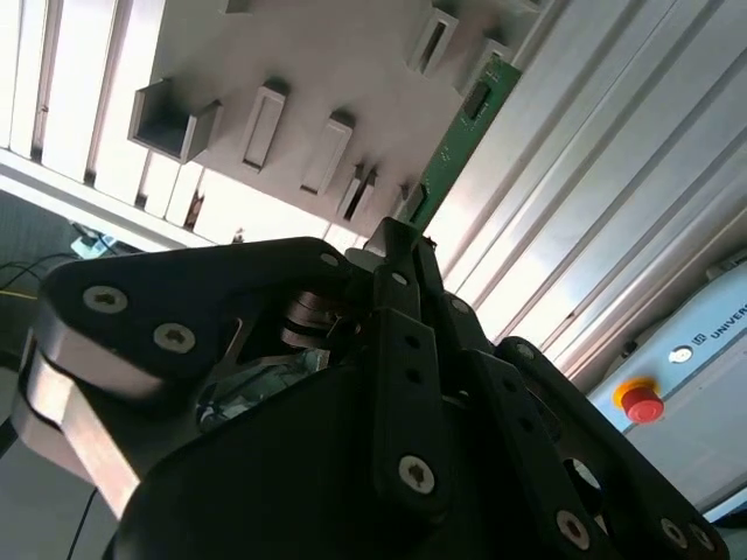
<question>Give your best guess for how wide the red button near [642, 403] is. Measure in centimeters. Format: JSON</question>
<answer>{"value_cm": 3}</answer>
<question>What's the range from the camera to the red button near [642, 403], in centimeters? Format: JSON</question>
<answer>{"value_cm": 36}</answer>
